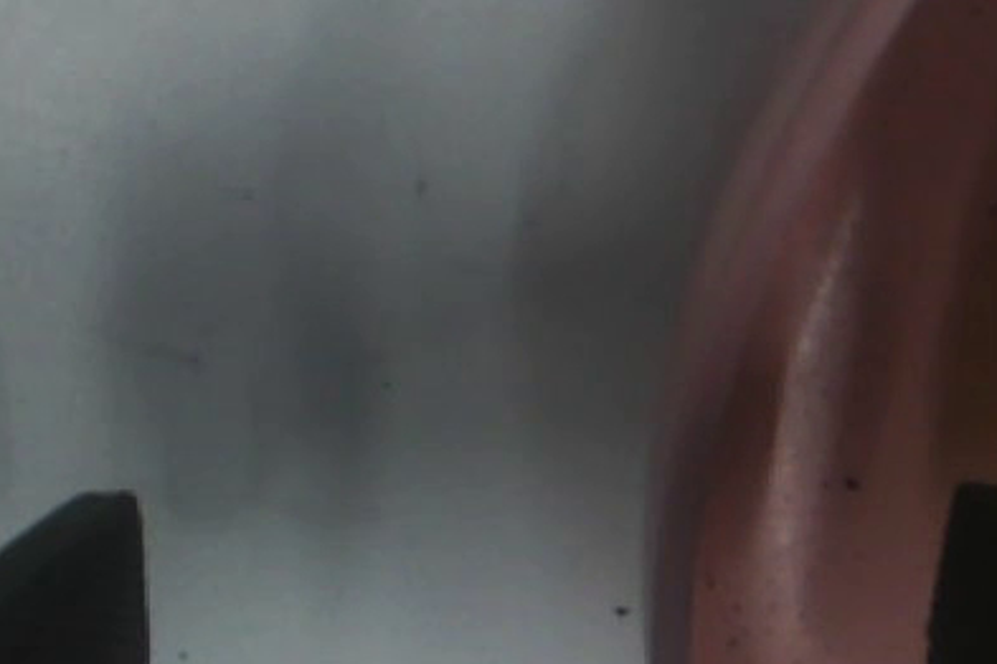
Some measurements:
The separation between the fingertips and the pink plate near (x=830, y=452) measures 3.5 cm.
